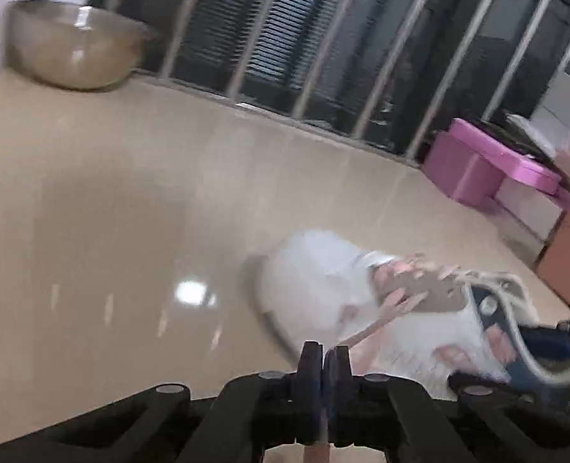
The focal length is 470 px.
Question: What is the depth value of the point at (2, 222)?
Answer: I'd estimate 28.2 centimeters.

Question: How far back from the lens is the point at (524, 107)?
Answer: 88.0 centimeters.

Question: What's the z-distance of the point at (109, 357) from the camera?
Answer: 22.4 centimeters.

Question: Seen from the camera, which is farther off, the point at (230, 330) or the point at (260, 191)?
Answer: The point at (260, 191) is the farther one.

Question: Please estimate how far the point at (524, 107) lies from the point at (109, 357).
Answer: Roughly 94.1 centimeters in a straight line.

Question: For this image, is the camera closer to the point at (383, 210) or not, when compared with the point at (71, 239)?
Answer: no

Question: how far the point at (230, 330) from the point at (2, 222)
Answer: Roughly 17.4 centimeters in a straight line.

Question: What's the as-the-crow-flies distance from the point at (71, 239) to the point at (383, 210)?
Answer: I get 40.2 centimeters.

